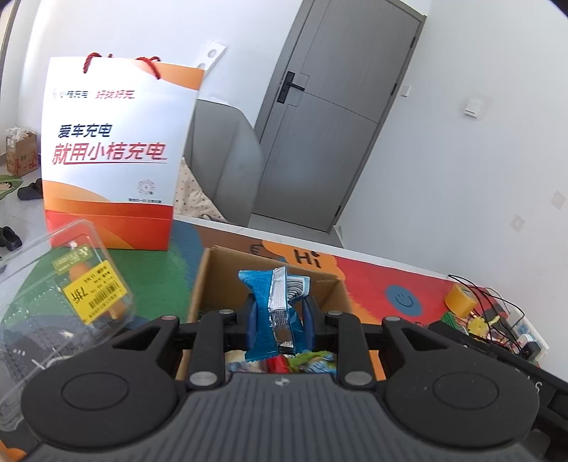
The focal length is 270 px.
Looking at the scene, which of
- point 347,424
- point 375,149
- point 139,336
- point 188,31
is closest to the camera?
point 347,424

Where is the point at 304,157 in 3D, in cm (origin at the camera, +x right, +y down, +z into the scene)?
(17.2, -58.7, 185.0)

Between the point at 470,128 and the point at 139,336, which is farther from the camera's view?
the point at 470,128

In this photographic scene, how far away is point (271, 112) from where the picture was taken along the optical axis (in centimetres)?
164.0

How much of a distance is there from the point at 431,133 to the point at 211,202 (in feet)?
4.019

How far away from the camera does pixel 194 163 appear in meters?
0.804

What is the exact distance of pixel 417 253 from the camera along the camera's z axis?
1207mm

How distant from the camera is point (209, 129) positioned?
2.596 ft

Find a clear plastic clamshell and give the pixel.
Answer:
[53, 302]

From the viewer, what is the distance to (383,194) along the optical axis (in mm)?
1608

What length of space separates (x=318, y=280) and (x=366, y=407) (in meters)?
0.247

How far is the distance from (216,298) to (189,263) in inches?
4.23

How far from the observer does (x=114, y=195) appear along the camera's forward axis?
292 mm

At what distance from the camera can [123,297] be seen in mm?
225

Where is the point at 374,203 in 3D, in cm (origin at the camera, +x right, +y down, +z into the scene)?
(62.7, -23.1, 168.4)

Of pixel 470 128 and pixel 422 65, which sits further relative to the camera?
pixel 422 65

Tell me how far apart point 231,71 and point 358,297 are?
161.2 centimetres

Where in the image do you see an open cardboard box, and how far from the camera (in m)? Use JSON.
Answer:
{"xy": [330, 288], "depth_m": 0.299}

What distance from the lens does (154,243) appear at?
14.30 inches
